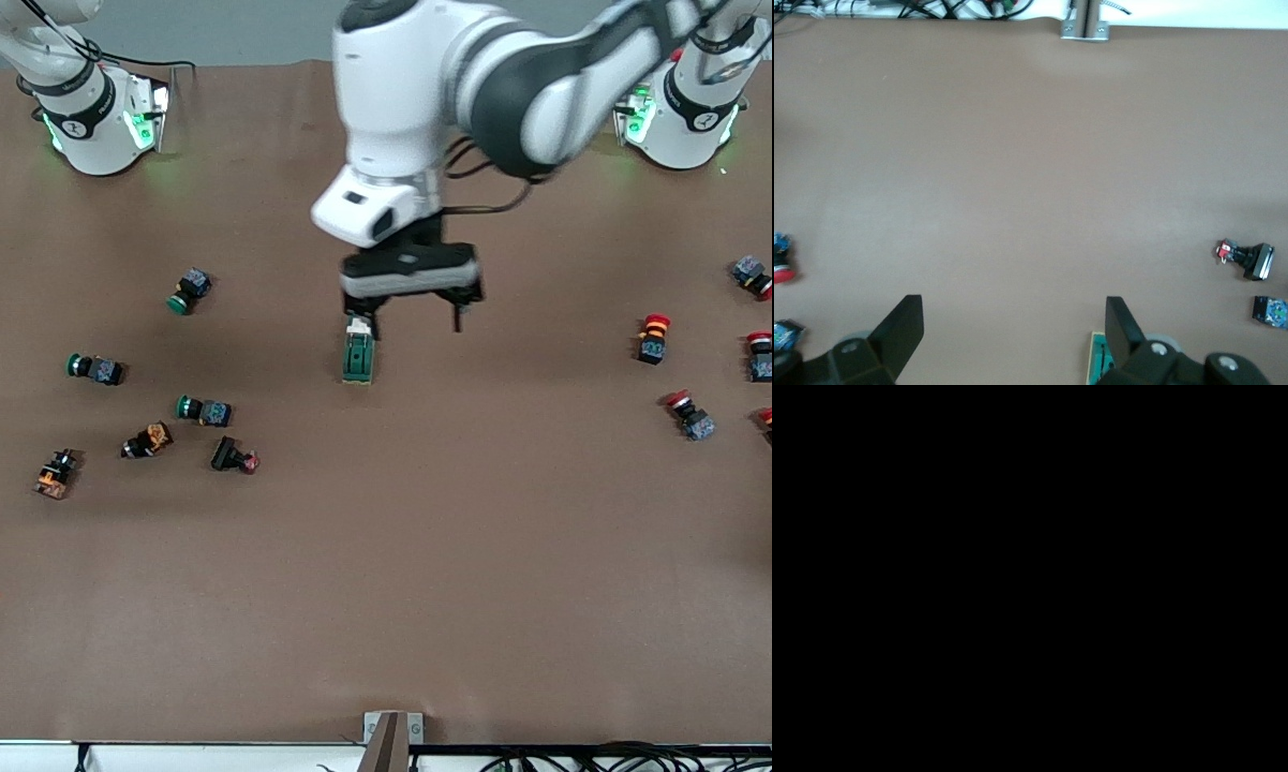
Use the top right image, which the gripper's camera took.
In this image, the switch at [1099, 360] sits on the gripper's right.
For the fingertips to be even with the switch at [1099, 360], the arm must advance 9 in.
